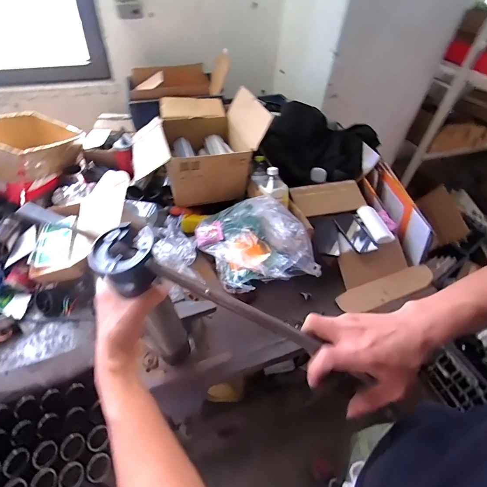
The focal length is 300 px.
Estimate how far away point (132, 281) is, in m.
0.46
